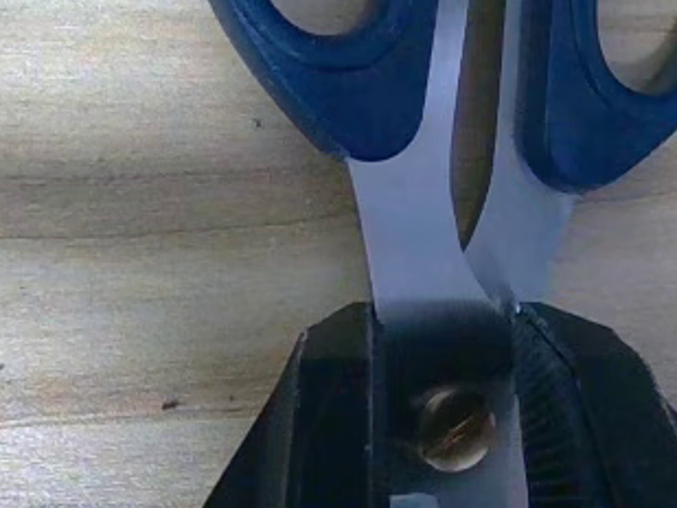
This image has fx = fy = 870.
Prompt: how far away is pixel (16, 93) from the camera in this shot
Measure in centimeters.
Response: 10.2

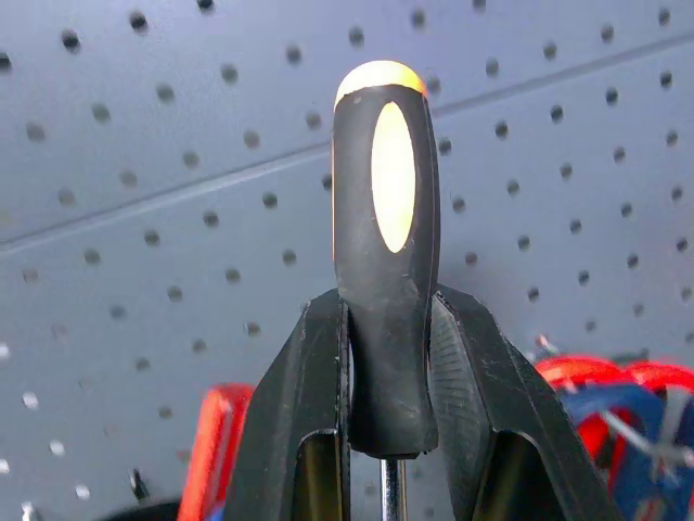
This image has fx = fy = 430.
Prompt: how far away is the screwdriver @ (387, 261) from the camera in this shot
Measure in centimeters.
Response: 8.8

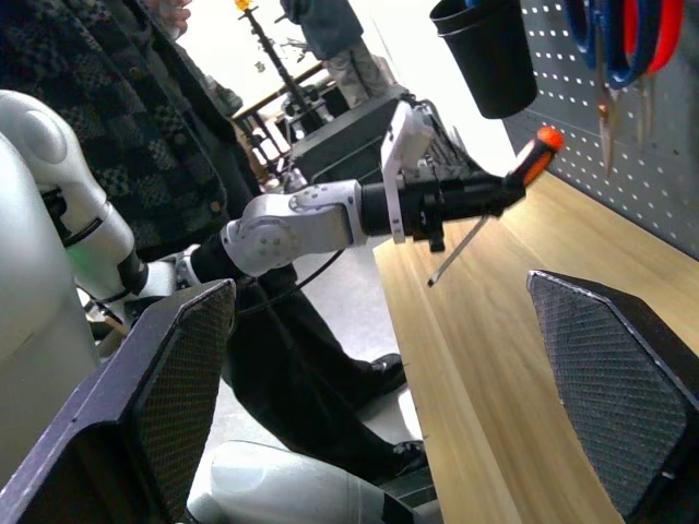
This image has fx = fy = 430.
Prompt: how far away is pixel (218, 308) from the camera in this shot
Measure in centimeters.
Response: 9.4

